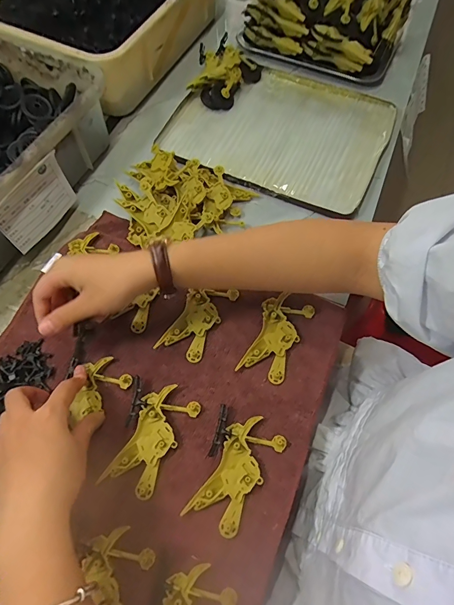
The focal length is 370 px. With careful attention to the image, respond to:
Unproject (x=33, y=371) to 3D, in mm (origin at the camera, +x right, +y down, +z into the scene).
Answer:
(-197, 70, 374)

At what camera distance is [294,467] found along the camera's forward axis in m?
0.34

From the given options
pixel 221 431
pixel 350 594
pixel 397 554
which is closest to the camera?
pixel 397 554

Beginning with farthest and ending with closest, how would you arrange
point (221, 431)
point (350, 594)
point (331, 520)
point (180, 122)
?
point (180, 122), point (221, 431), point (331, 520), point (350, 594)

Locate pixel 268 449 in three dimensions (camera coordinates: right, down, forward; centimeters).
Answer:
(4.0, 13.9, 34.6)

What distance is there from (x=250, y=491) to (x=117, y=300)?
0.21m

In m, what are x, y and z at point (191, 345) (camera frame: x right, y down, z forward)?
(-0.038, 0.046, 0.393)

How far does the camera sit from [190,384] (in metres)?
0.38

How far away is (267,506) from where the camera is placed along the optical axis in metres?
0.33

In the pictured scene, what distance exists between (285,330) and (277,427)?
0.327 feet

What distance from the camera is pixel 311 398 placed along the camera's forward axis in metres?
0.37

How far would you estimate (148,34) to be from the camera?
19.45 inches

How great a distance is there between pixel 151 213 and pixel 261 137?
20.4 centimetres

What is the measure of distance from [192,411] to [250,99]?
1.518 feet

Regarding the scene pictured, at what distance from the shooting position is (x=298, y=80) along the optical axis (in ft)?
1.91

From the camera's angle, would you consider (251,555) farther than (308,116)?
No

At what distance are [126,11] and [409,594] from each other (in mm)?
790

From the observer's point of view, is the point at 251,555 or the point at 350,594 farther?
the point at 251,555

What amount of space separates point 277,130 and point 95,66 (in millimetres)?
248

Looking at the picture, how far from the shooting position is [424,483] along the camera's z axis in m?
0.20

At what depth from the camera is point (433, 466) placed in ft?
0.67

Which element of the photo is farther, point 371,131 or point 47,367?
point 371,131

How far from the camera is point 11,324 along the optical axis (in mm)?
410
